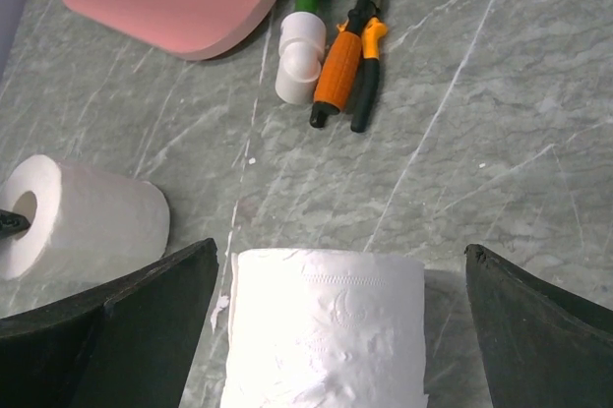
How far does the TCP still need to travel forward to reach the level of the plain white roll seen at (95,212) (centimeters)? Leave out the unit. 12.9
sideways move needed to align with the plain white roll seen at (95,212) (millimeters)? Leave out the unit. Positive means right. -204
